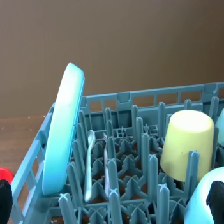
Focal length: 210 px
Query: how far left or right do the fingers have to go to be in line with the dishwasher rack at x=145, y=97
a) left 0.077 m
b) right 0.077 m
Result: b
Query: How far ahead of your fingertips is the dishwasher rack at x=145, y=97, counting only the way the gripper faces?
a) 0.368 m
b) 0.654 m
c) 1.162 m
Result: a
